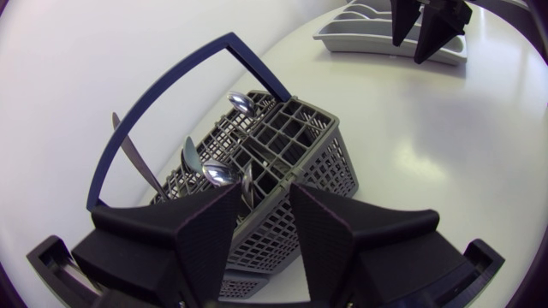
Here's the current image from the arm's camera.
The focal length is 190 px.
1. What is the depth value of pixel (116, 88)? [cm] Just the number.
43.6
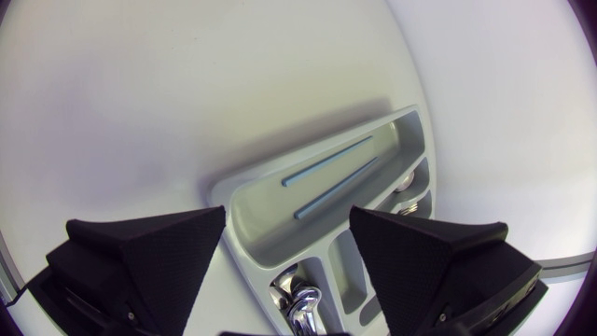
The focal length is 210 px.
2. What is the depth value of pixel (307, 191)? [cm] Just the number.
22.7
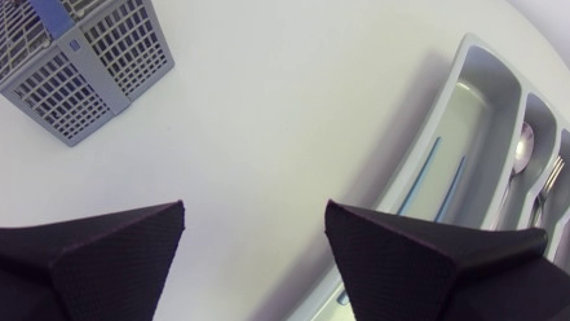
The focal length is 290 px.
3. What is the depth value of pixel (478, 146)? [cm] Just the number.
25.9
